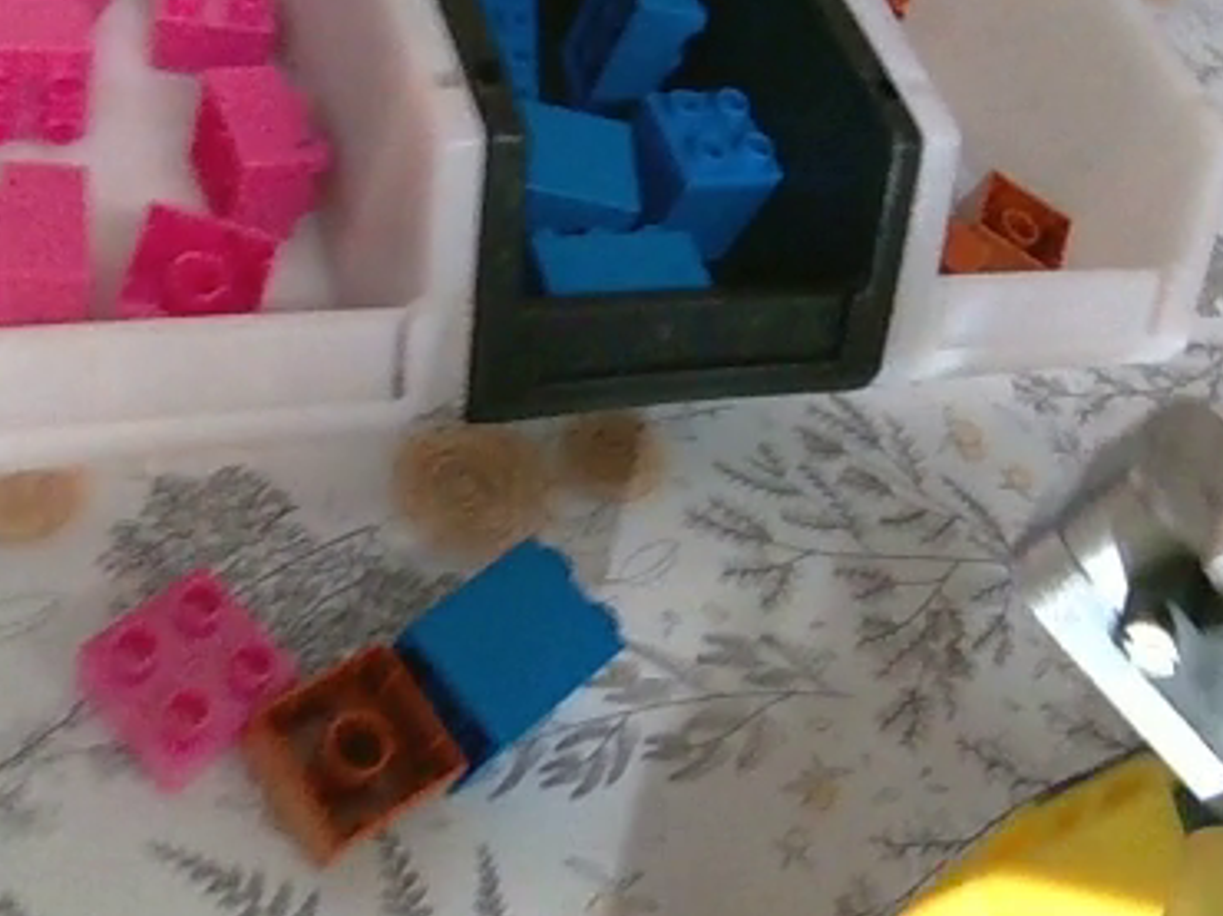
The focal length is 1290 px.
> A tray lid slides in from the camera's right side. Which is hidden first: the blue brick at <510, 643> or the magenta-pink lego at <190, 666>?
the blue brick
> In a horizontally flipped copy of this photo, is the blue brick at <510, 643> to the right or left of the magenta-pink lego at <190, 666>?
left
